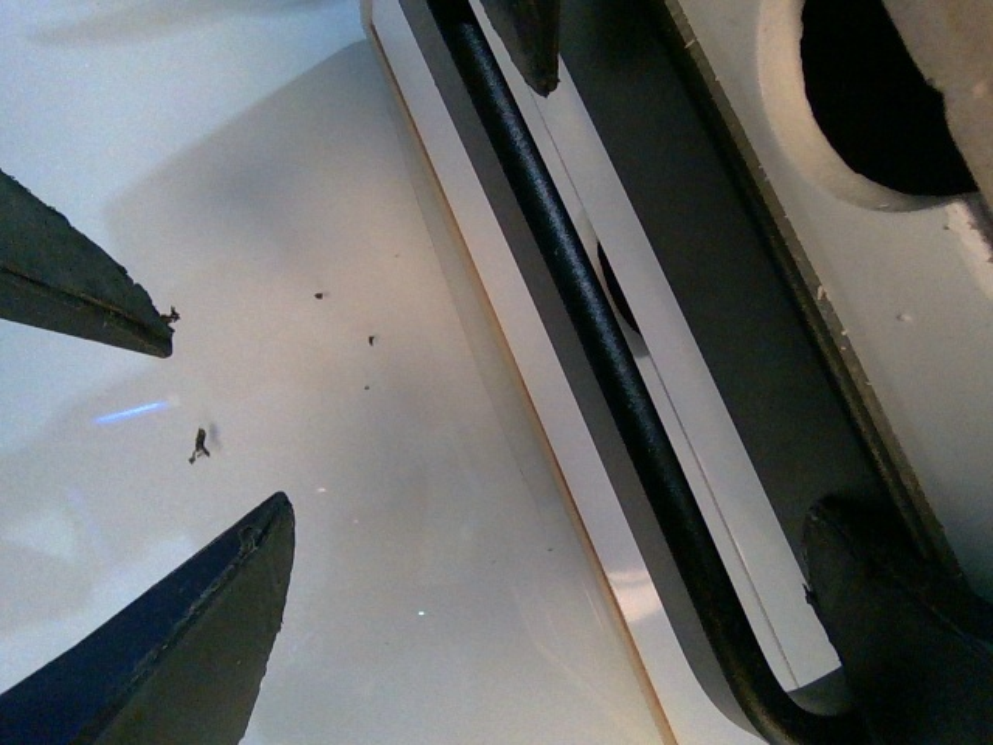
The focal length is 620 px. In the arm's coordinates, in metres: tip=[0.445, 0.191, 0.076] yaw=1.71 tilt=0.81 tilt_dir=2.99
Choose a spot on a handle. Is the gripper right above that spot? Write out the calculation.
Handle: at (598, 365)
Spot straight below the gripper: (398, 526)
Error right in the image ≈ 0.002 m
Error up in the image ≈ 0.022 m
Image right, in the arm's axes = (cos(yaw), sin(yaw)) = (cos(1.71), sin(1.71)) = (-0.139, 0.990)
Image up, in the arm's axes = (-sin(yaw), cos(yaw)) = (-0.990, -0.139)
Move = error right * image right + error up * image up = 0.002 * (-0.139, 0.990) + 0.022 * (-0.990, -0.139) = (-0.022, -0.001) m
Goal = tip + move = (0.445, 0.191) + (-0.022, -0.001) = (0.423, 0.190) m
Distance to move = sqrt((-0.022)^2 + (-0.001)^2) = 0.022 m
Lined up (within 0.02 m)? 0.022 >= 0.02, so no
